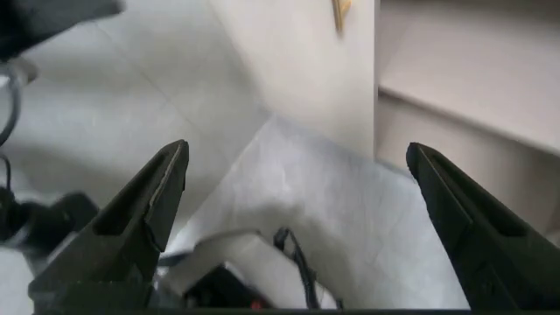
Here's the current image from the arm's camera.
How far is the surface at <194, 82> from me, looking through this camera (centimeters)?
76.1 centimeters.

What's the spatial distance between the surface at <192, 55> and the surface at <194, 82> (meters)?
0.072 meters.

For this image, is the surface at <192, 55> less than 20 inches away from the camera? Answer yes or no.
No.

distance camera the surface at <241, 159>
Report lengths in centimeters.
104.5 centimeters.

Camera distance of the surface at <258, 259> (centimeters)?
67.8 centimeters.

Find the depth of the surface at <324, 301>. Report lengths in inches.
25.5 inches.

